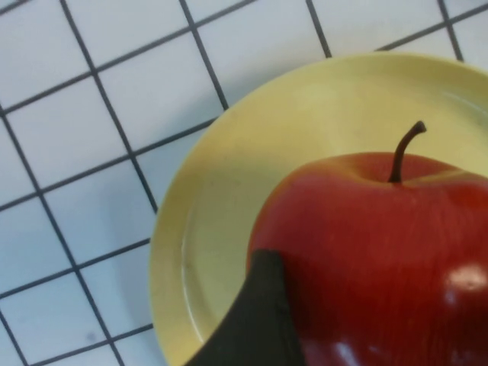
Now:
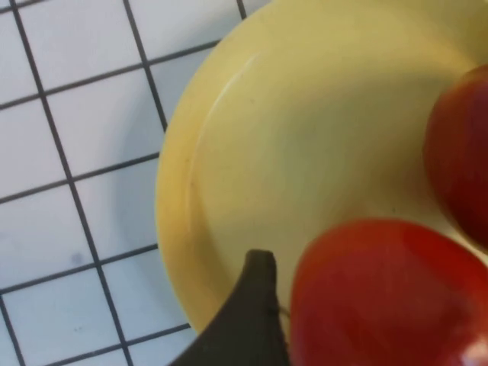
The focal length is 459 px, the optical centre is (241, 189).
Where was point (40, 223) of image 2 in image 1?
[55, 306]
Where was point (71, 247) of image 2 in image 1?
[86, 328]
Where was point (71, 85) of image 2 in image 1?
[64, 179]
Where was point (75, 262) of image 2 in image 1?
[90, 339]
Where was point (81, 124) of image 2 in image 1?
[78, 216]
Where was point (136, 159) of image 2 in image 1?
[133, 245]
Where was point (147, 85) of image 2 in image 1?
[135, 175]
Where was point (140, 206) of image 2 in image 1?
[142, 287]
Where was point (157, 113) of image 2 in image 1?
[148, 201]
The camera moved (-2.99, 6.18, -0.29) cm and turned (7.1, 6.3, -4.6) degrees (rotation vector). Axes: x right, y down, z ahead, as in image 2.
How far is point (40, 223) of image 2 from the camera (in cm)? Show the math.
Same point in image 1: (55, 306)
Lens distortion: small
Corrected for the turn = (55, 306) rotated by (-7.1, -6.3, 4.6) degrees = (-28, 358)
Shift in y = 358 - 223 = 135 px
Pixels from centre = 358 - 189 = 169 px
Depth = (focal length * move down - pixels from centre * move ahead) / shift = (459 * 6.18 - 169 * (-0.29)) / 135 = (2836.62 - (-49.01)) / 135 = 2885.63 / 135 = 21.4 cm
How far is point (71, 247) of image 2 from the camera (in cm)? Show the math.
Same point in image 1: (86, 328)
Lens distortion: small
Corrected for the turn = (86, 328) rotated by (-7.1, -6.3, 4.6) degrees = (4, 385)
Shift in y = 385 - 247 = 138 px
Pixels from centre = 385 - 189 = 196 px
Depth = (focal length * move down - pixels from centre * move ahead) / shift = (459 * 6.18 - 196 * (-0.29)) / 138 = (2836.62 - (-56.84)) / 138 = 2893.46 / 138 = 21.0 cm
